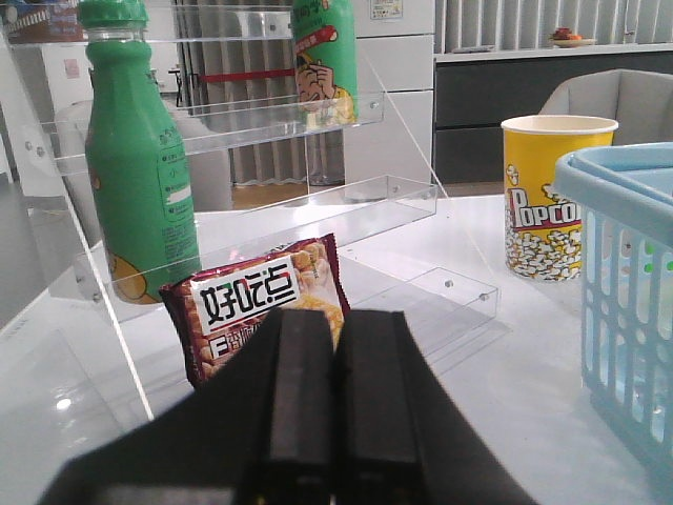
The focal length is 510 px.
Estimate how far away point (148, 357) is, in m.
0.499
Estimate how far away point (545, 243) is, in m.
0.584
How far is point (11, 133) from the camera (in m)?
0.466
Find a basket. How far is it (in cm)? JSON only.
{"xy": [620, 184], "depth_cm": 30.4}
